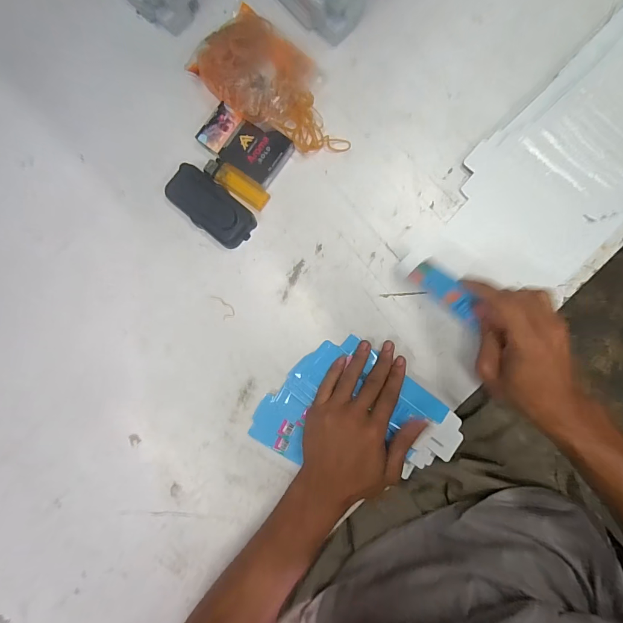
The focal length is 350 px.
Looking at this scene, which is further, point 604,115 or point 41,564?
point 41,564

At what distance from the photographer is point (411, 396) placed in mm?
367

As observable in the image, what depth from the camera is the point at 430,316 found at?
387mm

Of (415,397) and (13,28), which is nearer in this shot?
(415,397)

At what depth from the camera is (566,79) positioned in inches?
14.67

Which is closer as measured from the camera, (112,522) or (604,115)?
(604,115)

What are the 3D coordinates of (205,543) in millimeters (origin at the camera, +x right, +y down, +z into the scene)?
(-121, 264, 395)

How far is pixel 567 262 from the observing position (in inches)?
14.75

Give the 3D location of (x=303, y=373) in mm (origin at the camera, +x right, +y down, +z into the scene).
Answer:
(-9, 68, 379)

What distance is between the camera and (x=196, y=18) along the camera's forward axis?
411mm

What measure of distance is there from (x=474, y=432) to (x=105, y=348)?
0.458 meters

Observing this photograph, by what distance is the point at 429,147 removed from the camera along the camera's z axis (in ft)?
1.294

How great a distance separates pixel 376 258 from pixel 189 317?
22.6 centimetres

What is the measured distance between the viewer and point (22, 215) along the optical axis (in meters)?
0.408

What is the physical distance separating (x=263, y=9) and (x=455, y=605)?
0.674 m

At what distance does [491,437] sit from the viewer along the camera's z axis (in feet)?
1.378

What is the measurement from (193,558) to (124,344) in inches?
10.13

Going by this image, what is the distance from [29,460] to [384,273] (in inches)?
18.89

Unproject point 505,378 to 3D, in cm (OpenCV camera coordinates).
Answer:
(16.8, 5.8, 29.9)

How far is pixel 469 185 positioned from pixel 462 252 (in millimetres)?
75

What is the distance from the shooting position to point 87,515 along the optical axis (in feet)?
1.344
